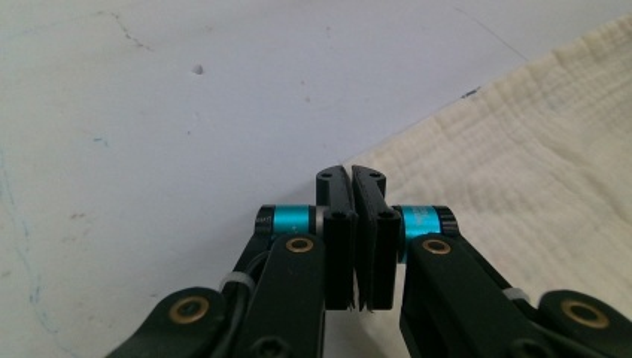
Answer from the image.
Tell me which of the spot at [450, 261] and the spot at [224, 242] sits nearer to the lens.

The spot at [450, 261].

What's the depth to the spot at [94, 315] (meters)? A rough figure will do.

About 0.11 m.

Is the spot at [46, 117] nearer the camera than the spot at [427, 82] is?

Yes.

